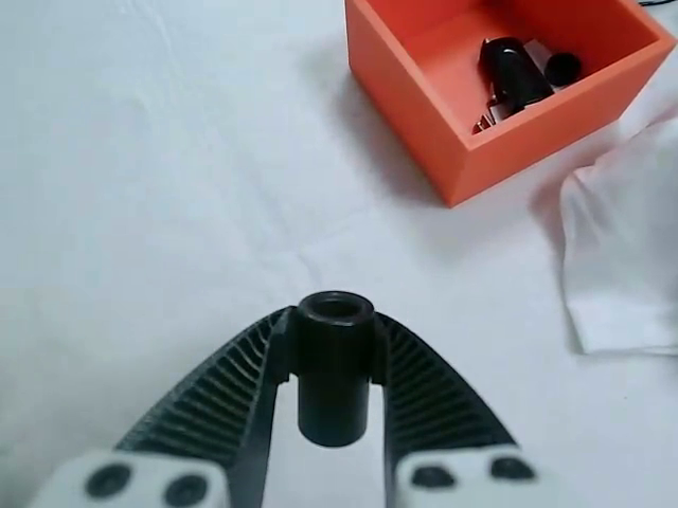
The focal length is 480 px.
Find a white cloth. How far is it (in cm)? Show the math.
Position in the image: (625, 254)
Edges: (619, 146), (619, 351)
Apparent size = 351 - 146 = 205 px
Physical size: about 8.3 cm
Distance from the camera = focal length * physical size / apparent size = 480 * 8.3 / 205 = 19.4 cm
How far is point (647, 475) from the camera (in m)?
0.179
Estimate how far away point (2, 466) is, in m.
0.196
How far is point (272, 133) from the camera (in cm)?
24.3
